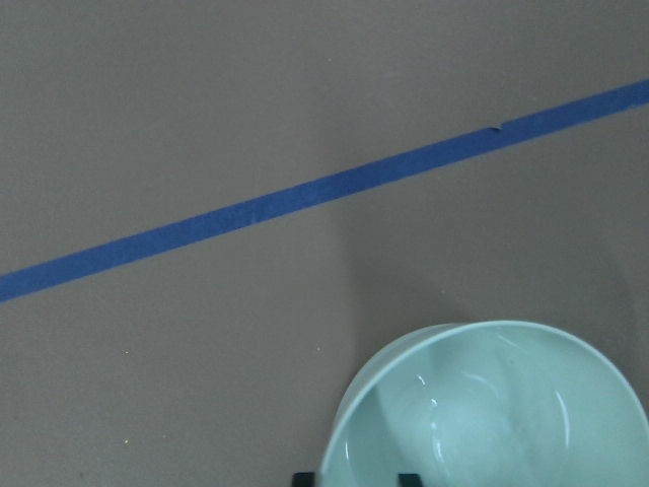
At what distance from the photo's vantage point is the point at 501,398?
19.5cm

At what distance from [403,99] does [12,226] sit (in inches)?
6.59

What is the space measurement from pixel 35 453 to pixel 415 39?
235 mm

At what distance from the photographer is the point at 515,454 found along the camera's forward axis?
0.649 feet

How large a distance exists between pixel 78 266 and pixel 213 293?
5.5 cm

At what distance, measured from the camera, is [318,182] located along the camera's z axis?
7.76 inches

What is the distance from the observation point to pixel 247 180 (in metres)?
0.195

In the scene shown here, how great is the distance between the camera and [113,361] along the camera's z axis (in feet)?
0.645

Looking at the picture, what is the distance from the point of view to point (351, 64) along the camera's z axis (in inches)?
7.64

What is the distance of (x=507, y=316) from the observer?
0.208 meters

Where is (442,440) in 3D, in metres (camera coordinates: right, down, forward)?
(0.049, 0.082, 0.197)

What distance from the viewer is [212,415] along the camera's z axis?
7.94 inches

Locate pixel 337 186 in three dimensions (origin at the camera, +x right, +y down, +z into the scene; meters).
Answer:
(0.005, -0.025, 0.198)

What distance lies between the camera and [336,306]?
20.2 centimetres

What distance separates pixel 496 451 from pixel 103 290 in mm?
177

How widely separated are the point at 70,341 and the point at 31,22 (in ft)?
0.419

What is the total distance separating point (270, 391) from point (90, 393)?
0.075 meters

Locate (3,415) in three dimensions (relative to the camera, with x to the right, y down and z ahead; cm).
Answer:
(-13.4, 7.1, 19.5)
